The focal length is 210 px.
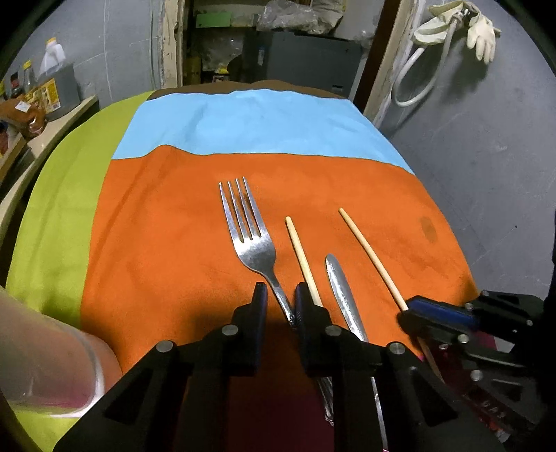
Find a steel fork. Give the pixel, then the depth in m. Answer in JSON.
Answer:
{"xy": [248, 229], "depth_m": 0.141}

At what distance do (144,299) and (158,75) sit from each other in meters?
0.592

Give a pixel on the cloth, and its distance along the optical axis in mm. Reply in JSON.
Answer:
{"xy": [261, 122], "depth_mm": 217}

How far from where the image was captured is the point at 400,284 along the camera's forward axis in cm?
13.7

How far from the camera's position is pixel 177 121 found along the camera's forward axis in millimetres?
190

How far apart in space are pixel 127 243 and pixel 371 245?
0.582ft

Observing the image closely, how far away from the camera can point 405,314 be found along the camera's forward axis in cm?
11.6

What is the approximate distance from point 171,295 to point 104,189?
11.6 cm

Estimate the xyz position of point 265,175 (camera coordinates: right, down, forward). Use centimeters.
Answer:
(-1.1, -4.9, 17.3)

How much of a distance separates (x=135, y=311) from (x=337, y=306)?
12.4 cm

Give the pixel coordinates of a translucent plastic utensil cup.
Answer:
(52, 376)

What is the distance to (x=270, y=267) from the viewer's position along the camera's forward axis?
0.130 m

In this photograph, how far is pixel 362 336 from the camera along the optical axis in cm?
11.1

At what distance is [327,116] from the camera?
25.5cm

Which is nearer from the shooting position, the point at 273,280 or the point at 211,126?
the point at 273,280

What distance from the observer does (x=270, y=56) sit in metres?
0.672

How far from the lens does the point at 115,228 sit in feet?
0.398

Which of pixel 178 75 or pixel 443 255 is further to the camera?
pixel 178 75

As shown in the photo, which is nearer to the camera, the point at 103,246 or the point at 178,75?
the point at 103,246

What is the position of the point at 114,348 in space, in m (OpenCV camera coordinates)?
(-0.099, 0.068, 0.085)
